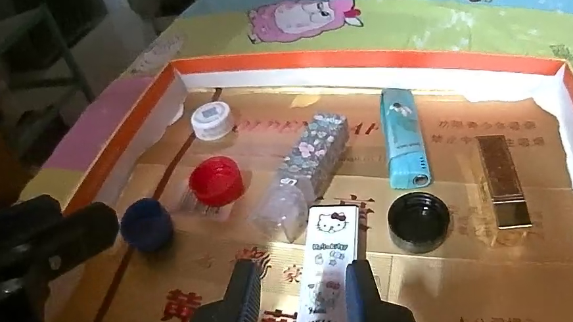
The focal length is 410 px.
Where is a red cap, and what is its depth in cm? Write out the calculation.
Pixel: (215, 183)
Opposite edges: (193, 193), (239, 170)
Size in pixels = √((239 - 193)² + (193 - 170)²) = 51 px
Actual size ≈ 3.0 cm
Distance = focal length × actual size / size in pixels = 410 × 3.0 / 51 = 24.1 cm
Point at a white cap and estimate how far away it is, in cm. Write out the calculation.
Pixel: (212, 121)
Opposite edges: (193, 127), (231, 114)
Size in pixels = √((231 - 193)² + (127 - 114)²) = 40 px
Actual size ≈ 2.8 cm
Distance = focal length × actual size / size in pixels = 410 × 2.8 / 40 = 28.7 cm
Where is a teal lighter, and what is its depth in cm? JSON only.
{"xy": [405, 150], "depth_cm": 21.8}
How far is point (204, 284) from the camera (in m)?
0.20
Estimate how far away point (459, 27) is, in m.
0.33
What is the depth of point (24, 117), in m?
1.48
